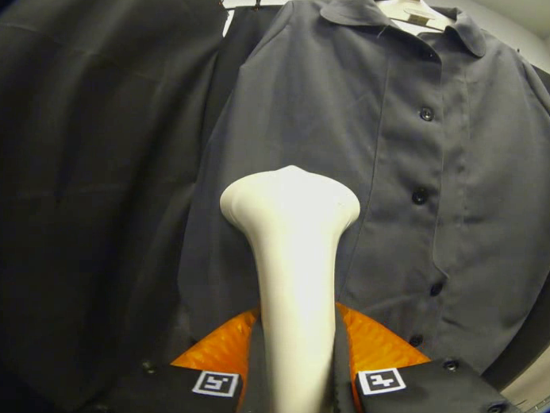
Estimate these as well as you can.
(1) What's the distance from my viewpoint to the surface at [256, 53]?
Solution: approx. 25.4 centimeters
(2) How far are the surface at [494, 205] and the surface at [514, 134] from each other?
Solution: approx. 11.4 centimeters
(3) Which of the surface at [239, 58] and the surface at [222, 332] is at the front, depth-wise?
Solution: the surface at [222, 332]
